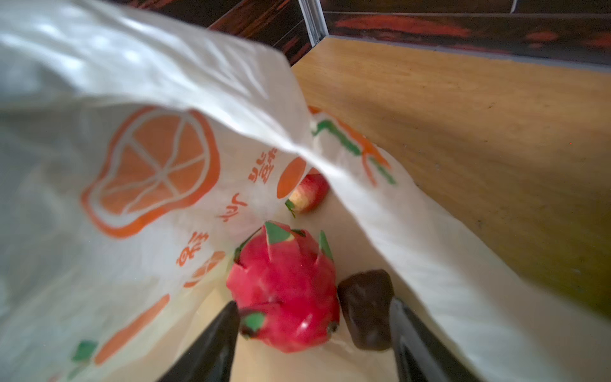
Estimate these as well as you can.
How far is the spot at pixel 221,25 located from the spot at pixel 547,269 (mm)? Roughly is fine.
Answer:
673 mm.
Camera distance of the spot at pixel 440,115 (mm)? Roughly is fine.
Answer:
313 mm.
Say the depth of the spot at pixel 358,81. Use mm. Roughly is fine.
Answer:
429 mm.
